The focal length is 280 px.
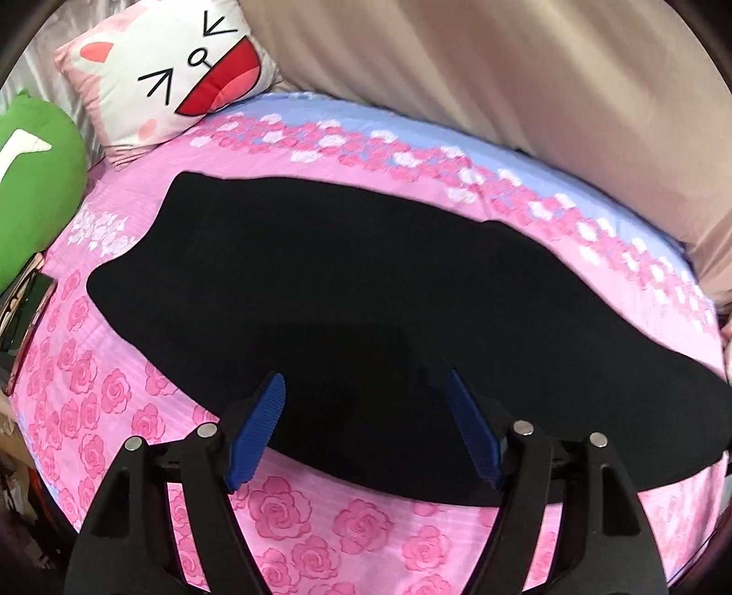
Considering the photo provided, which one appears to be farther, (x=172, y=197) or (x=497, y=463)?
(x=172, y=197)

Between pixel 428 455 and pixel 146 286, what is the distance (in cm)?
23.6

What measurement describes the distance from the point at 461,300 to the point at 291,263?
124 mm

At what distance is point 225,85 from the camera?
0.340 meters

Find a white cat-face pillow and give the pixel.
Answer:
(174, 69)

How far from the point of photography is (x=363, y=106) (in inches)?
16.51

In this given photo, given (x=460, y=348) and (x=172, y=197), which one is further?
(x=172, y=197)

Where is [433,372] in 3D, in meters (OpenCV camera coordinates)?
(0.043, 0.046, 0.167)

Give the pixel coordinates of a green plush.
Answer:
(32, 183)

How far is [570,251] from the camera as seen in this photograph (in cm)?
26.8

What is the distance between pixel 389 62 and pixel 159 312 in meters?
0.437

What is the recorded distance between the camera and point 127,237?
21.6cm

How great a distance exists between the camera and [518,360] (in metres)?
0.175

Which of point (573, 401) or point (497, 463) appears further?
point (573, 401)

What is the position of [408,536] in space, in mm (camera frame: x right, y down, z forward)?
(26, 138, 118)

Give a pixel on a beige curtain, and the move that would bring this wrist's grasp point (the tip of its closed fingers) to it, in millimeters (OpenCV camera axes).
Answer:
(503, 83), offset (190, -327, 132)

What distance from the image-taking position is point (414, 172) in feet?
1.017

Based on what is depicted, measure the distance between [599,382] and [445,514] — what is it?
0.552ft

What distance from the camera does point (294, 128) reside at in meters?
0.357

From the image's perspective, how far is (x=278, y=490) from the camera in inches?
5.04

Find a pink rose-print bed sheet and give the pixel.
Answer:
(115,394)
